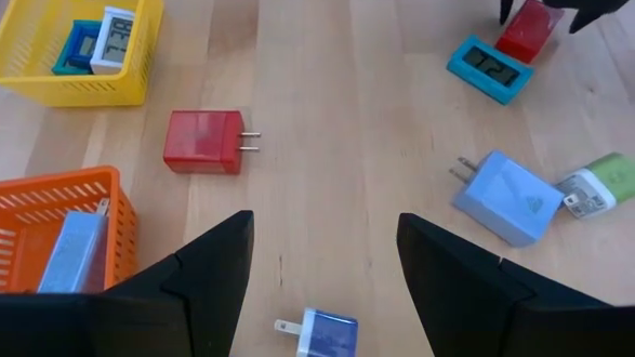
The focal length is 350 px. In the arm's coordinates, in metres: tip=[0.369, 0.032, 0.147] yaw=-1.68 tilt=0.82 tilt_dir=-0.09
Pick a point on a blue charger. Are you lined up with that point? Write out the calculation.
Blue charger: at (320, 333)
Going straight down, the gripper lands at: (313, 291)
Gap right in the picture ~ 0.003 m
Gap up in the picture ~ -0.028 m
Picture right, in the arm's axes = (cos(yaw), sin(yaw)) = (cos(-1.68), sin(-1.68)) = (-0.109, -0.994)
Picture up, in the arm's axes = (-sin(yaw), cos(yaw)) = (0.994, -0.109)
Move = gap right * picture right + gap up * picture up = 0.003 * (-0.109, -0.994) + (-0.028) * (0.994, -0.109) = (-0.028, 0.000) m
New position = tip + move = (0.369, 0.032) + (-0.028, 0.000) = (0.341, 0.032) m
Length of the move = sqrt((-0.028)**2 + 0.000**2) = 0.028 m
Lined up (within 0.02 m)? 0.028 >= 0.02, so no
